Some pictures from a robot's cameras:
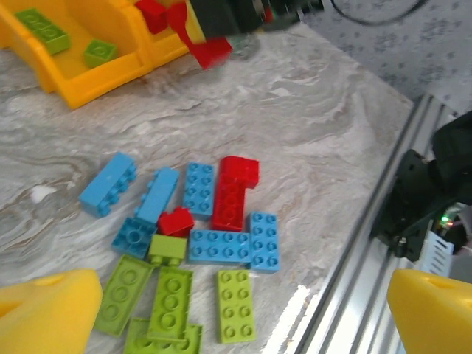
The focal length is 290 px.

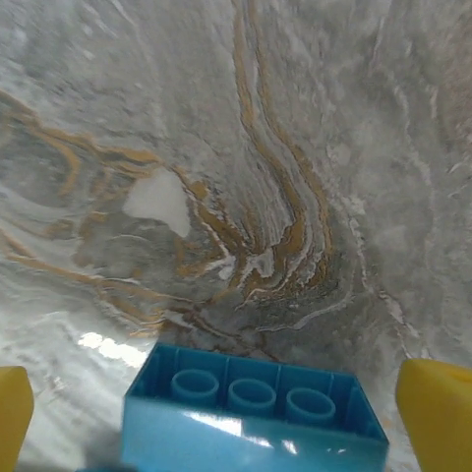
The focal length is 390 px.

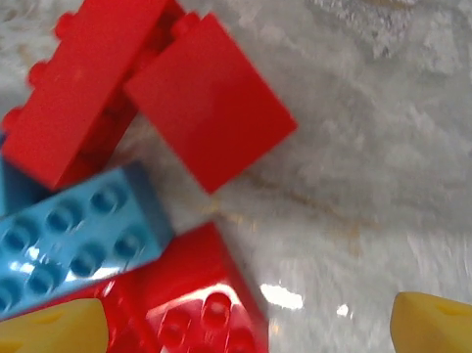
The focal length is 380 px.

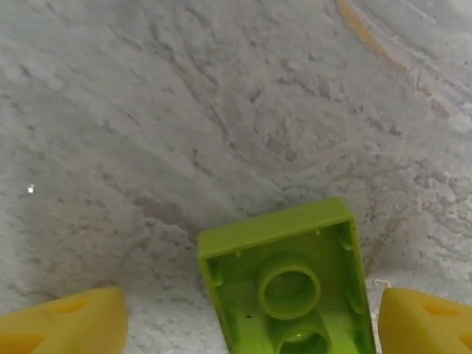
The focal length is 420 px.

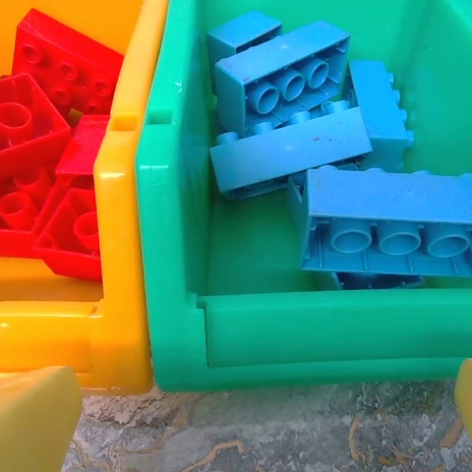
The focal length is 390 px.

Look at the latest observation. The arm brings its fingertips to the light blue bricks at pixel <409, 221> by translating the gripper 4.3 centimetres to the right, 2.7 centimetres up and 3.7 centimetres forward.
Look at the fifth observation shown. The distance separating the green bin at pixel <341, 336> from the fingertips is 2.8 centimetres.
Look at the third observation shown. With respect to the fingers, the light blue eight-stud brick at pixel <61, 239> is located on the left.
